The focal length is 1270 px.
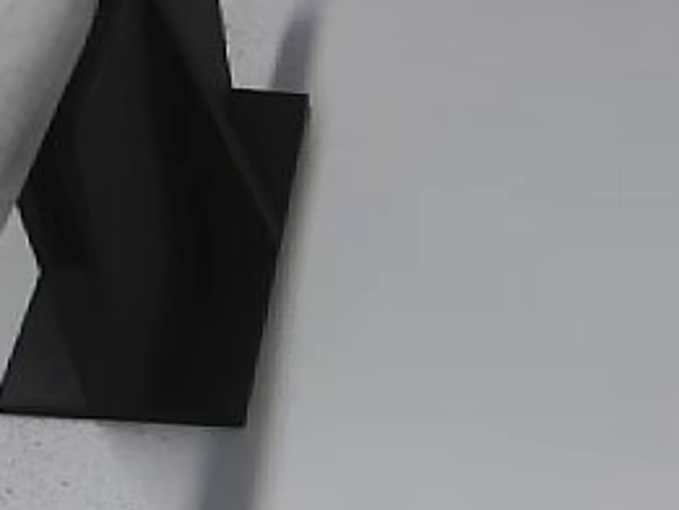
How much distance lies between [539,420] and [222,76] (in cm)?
17.8

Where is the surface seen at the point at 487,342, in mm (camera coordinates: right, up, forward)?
(50, -30, 432)

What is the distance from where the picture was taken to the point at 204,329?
1.428ft

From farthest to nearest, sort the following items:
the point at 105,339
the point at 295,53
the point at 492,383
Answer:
the point at 295,53
the point at 492,383
the point at 105,339

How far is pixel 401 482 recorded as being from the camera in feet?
1.30

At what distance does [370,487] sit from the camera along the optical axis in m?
0.40

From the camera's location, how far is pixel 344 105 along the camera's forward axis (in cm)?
51.2

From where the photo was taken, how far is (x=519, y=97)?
512mm

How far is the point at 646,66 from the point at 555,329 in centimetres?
14.5

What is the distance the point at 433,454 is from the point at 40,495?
0.395 feet

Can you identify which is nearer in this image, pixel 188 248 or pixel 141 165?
pixel 141 165

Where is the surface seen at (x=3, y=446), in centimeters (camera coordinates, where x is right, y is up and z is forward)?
(-10.4, -6.0, 41.4)

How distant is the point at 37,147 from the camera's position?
1.007 ft

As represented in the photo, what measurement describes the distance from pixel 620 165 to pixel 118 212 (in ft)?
0.67

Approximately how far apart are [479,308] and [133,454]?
4.93 inches

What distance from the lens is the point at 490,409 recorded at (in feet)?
1.36

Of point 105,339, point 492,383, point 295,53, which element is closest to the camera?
point 105,339

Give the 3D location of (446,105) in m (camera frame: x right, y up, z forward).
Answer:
(0.042, 0.059, 0.510)

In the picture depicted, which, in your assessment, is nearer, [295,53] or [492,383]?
[492,383]

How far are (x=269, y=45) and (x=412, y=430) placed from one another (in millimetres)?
197

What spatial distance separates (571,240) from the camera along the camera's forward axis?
46.1cm

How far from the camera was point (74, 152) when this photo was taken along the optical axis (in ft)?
1.10
